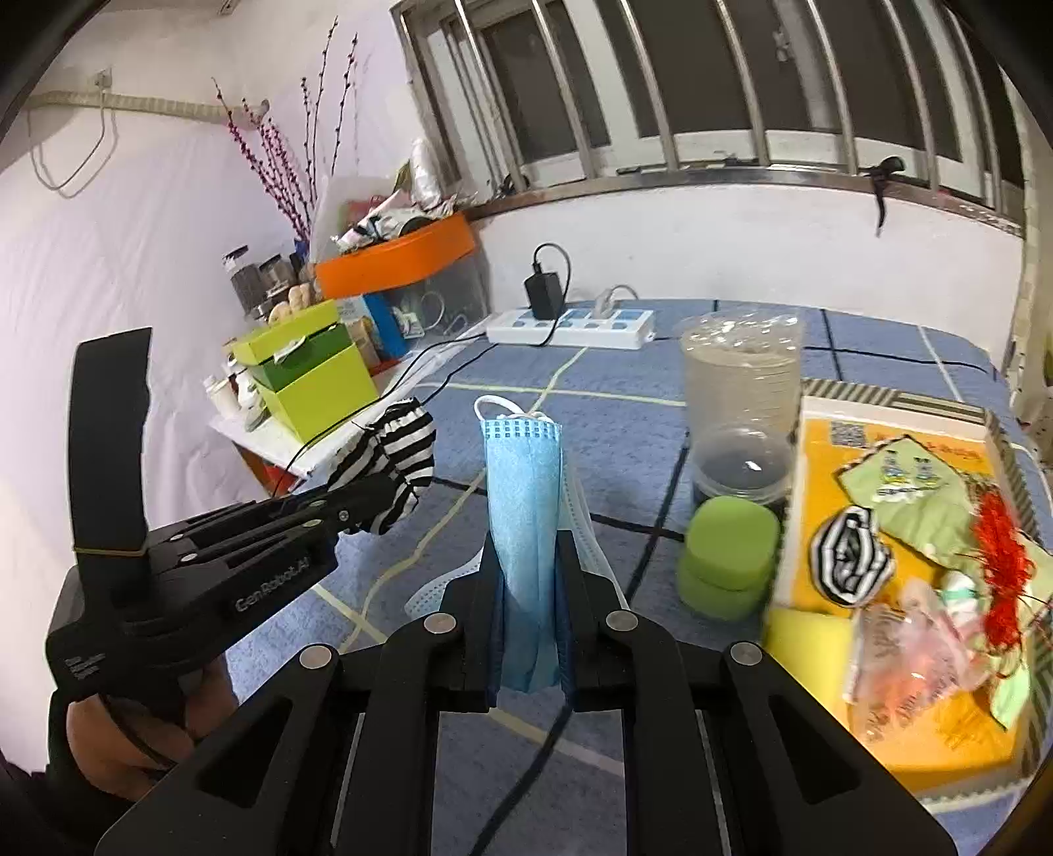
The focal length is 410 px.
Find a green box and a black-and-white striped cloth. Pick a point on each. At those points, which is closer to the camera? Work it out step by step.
Green box: pixel (334, 388), depth ≈ 54.2 cm
Black-and-white striped cloth: pixel (396, 444), depth ≈ 19.7 cm
Comparison: 19.7 < 54.2
Answer: black-and-white striped cloth
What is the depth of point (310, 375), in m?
0.51
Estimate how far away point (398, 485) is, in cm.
19.6
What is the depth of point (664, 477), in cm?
30.7
